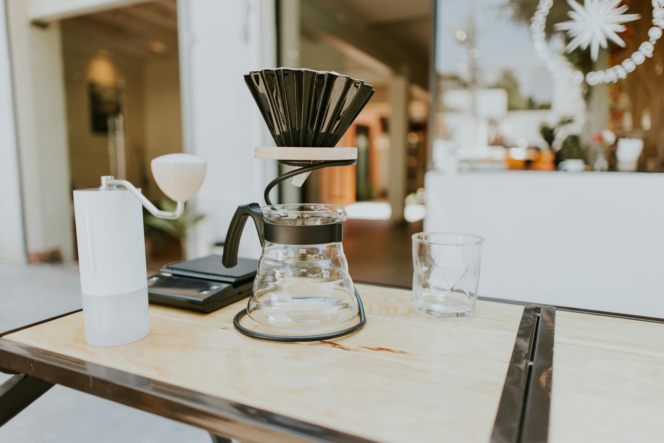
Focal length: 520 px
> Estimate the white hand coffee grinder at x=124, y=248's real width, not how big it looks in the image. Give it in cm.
6.4 centimeters
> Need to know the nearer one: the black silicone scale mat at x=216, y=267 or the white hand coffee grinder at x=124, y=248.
the white hand coffee grinder
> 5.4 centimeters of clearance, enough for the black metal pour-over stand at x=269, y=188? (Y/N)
N
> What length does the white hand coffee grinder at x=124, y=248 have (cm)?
17.7 centimeters
